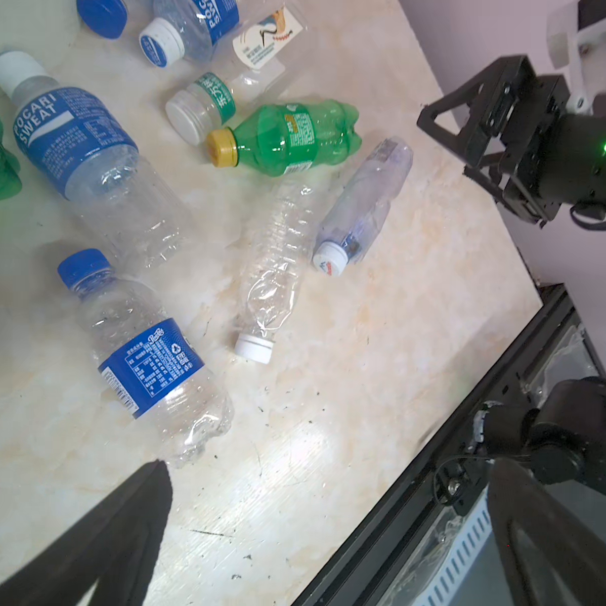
In the image, the sideways direction away from the green bottle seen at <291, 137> for the gripper is right.
Keeping the gripper fixed, to line up with it the blue cap seen at <89, 262> would have to be pushed in this view to the right.
